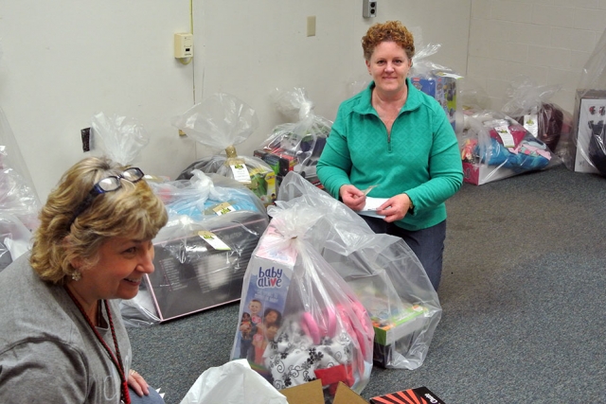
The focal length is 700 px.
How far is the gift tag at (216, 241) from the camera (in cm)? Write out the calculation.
Edge pixels: (201, 230), (225, 250)
Actual span ~ 11.7 cm
Span in the image = sqrt((225 - 201)**2 + (250 - 230)**2) = 31 px
Depth = focal length * actual span / span in the image = 700 * 11.7 / 31 = 264.2 cm
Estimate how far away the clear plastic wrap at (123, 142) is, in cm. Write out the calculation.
Edge pixels: (92, 117), (140, 152)
Actual span ~ 24.8 cm
Span in the image = sqrt((140 - 92)**2 + (152 - 117)**2) = 59 px
Depth = focal length * actual span / span in the image = 700 * 24.8 / 59 = 294.2 cm
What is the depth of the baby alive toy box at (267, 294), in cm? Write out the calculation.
Edge pixels: (278, 231), (247, 359)
Actual span ~ 38.3 cm
Span in the image = sqrt((278 - 247)**2 + (359 - 231)**2) = 132 px
Depth = focal length * actual span / span in the image = 700 * 38.3 / 132 = 203.1 cm
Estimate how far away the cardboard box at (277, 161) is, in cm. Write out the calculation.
Edge pixels: (253, 152), (293, 169)
Actual span ~ 21.0 cm
Span in the image = sqrt((293 - 253)**2 + (169 - 152)**2) = 43 px
Depth = focal length * actual span / span in the image = 700 * 21.0 / 43 = 341.9 cm
